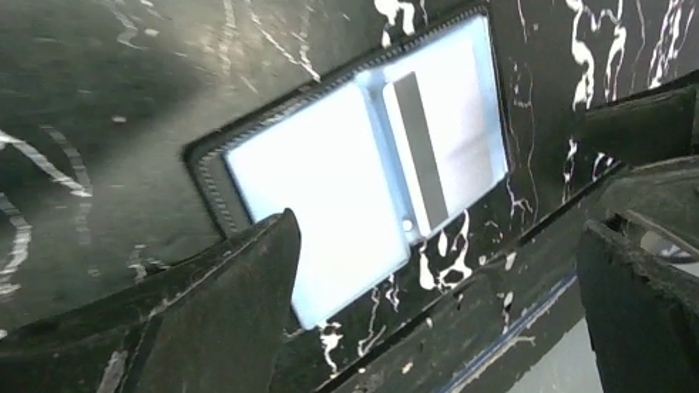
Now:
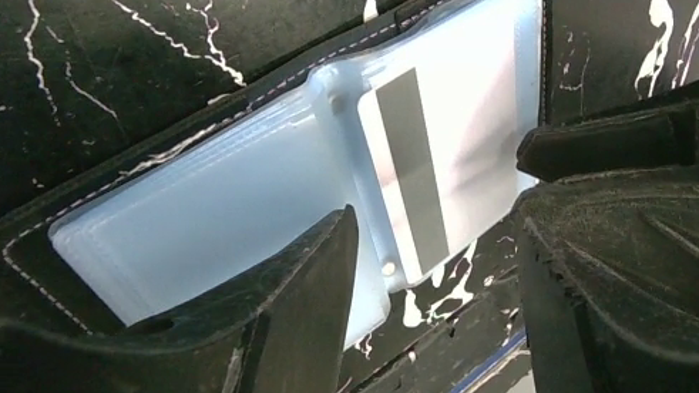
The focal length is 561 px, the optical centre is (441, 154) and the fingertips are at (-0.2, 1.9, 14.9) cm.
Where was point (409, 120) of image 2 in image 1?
[414, 107]
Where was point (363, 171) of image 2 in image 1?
[388, 140]
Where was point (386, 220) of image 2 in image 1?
[404, 178]
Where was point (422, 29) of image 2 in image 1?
[416, 49]
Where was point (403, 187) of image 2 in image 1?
[414, 155]
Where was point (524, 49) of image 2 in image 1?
[481, 65]
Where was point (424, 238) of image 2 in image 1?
[430, 199]
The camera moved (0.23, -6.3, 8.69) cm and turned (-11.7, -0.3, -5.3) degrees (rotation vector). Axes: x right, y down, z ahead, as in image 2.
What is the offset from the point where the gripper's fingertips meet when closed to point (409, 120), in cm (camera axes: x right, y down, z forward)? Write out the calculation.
Match in image 1: (414, 107)
Lens distortion: small
Corrected for the turn = (414, 107) rotated by (11.7, 0.3, 5.3) degrees = (426, -14)
Shift in y = -14 - 120 = -134 px
Pixels from centre = -14 - 154 = -168 px
Depth = (focal length * move down - pixels from centre * move ahead) / shift = (561 * (-6.3) - (-168) * 8.69) / (-134) = (-3534.3 - (-1459.92)) / (-134) = -2074.38 / (-134) = 15.5 cm
Right of the camera = (x - centre x) * depth / focal length = (409 - 441) * 15.5 / 561 = -0.9 cm
Down from the camera = (y - centre y) * depth / focal length = (120 - 154) * 15.5 / 561 = -0.9 cm
Offset = (right, down, depth) - fingertips = (-0.9, -0.9, 15.5) - (-0.2, 1.9, 14.9) = (-0.7, -2.8, 0.6) cm
If I closed now, would that point be between the fingertips? no
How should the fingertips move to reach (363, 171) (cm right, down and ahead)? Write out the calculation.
Match in image 1: (388, 140)
Lens distortion: small
Corrected for the turn = (388, 140) rotated by (11.7, 0.3, 5.3) degrees = (397, 18)
Shift in y = 18 - 171 = -153 px
Pixels from centre = 18 - 154 = -136 px
Depth = (focal length * move down - pixels from centre * move ahead) / shift = (561 * (-6.3) - (-136) * 8.69) / (-153) = (-3534.3 - (-1181.84)) / (-153) = -2352.46 / (-153) = 15.4 cm
Right of the camera = (x - centre x) * depth / focal length = (363 - 441) * 15.4 / 561 = -2.1 cm
Down from the camera = (y - centre y) * depth / focal length = (171 - 154) * 15.4 / 561 = 0.5 cm
Offset = (right, down, depth) - fingertips = (-2.1, 0.5, 15.4) - (-0.2, 1.9, 14.9) = (-1.9, -1.4, 0.5) cm
If I closed now, would that point be between the fingertips? maybe
